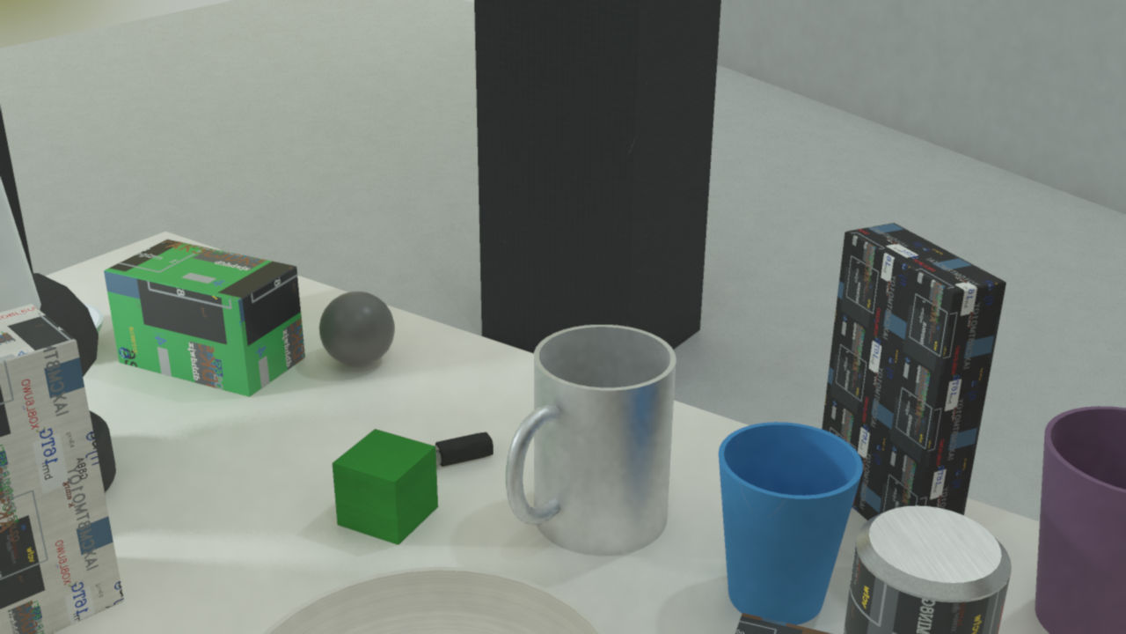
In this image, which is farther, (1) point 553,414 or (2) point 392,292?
(2) point 392,292

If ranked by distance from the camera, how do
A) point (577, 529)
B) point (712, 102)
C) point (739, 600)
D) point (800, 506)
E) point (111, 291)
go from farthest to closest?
1. point (712, 102)
2. point (111, 291)
3. point (577, 529)
4. point (739, 600)
5. point (800, 506)

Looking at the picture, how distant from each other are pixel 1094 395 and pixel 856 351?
79.05 inches

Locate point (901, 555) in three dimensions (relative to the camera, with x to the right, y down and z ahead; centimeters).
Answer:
(11.7, 8.3, 42.2)

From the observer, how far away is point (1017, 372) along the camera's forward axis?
2595 millimetres

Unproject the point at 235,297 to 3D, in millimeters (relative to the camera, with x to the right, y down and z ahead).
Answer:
(-230, -14, 853)

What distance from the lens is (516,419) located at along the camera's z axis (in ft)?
2.812

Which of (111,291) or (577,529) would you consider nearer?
(577,529)

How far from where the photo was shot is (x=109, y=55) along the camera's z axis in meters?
5.046

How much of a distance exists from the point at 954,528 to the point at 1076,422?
0.261 m

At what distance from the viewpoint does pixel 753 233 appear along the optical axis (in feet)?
10.840

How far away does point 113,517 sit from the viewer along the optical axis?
0.747 meters

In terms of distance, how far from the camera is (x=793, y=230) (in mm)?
3330

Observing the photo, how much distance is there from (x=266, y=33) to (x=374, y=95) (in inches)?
47.02

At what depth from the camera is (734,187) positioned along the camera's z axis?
11.951 feet

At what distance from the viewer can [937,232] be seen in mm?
3322

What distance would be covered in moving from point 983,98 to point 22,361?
12.030 ft

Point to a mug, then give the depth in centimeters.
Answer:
(597, 439), 68.2 centimeters
